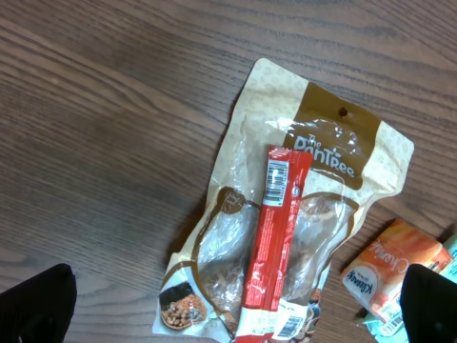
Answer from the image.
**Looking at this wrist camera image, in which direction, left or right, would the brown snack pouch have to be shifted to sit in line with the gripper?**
left

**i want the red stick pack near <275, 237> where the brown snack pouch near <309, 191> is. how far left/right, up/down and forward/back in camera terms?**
right: 26 millimeters, up: 34 millimeters, forward: 5 millimeters

